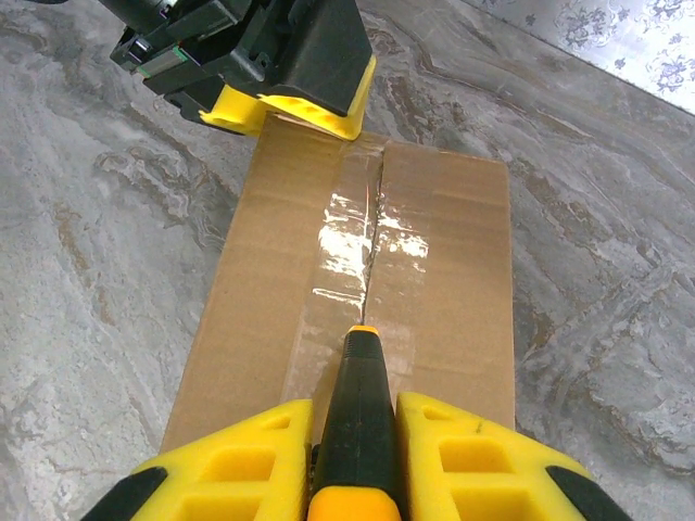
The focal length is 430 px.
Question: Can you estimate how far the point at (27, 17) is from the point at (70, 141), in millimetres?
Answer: ~174 mm

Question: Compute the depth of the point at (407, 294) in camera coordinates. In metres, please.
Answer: ~0.185 m

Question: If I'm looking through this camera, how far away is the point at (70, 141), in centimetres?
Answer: ~38.7 cm

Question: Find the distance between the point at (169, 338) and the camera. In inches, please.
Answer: ~12.9 in

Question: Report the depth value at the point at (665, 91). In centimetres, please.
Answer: ~49.0 cm

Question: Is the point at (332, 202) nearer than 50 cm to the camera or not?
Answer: yes

